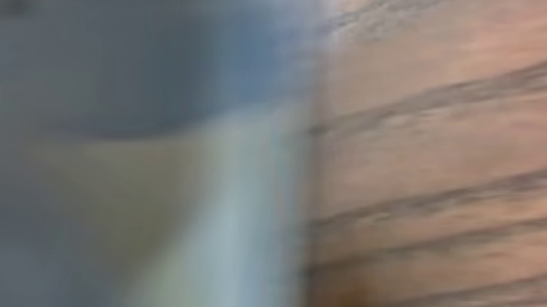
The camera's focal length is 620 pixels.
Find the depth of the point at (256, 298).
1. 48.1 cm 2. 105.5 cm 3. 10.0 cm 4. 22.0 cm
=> 3
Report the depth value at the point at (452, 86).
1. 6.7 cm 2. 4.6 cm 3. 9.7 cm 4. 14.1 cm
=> 3
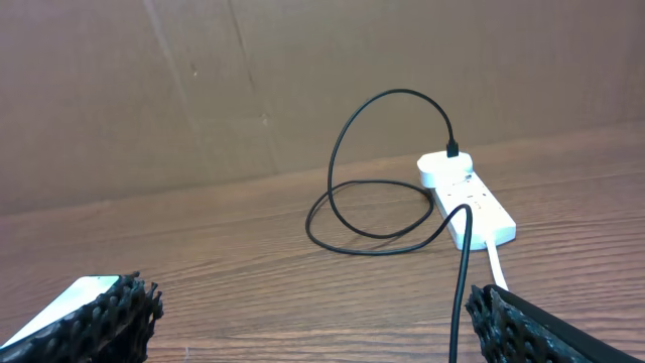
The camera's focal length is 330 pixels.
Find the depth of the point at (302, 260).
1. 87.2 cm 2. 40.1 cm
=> 2
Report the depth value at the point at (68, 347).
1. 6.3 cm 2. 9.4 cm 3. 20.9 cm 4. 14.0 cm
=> 1
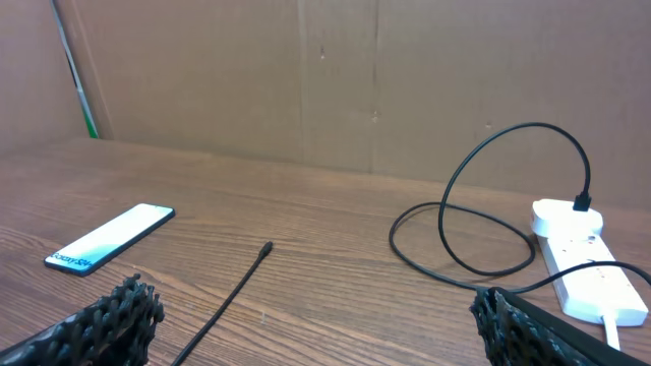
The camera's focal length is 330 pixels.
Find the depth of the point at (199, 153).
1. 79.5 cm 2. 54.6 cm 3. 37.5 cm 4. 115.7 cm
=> 1
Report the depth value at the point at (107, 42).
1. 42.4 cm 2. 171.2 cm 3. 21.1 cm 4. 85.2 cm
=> 4
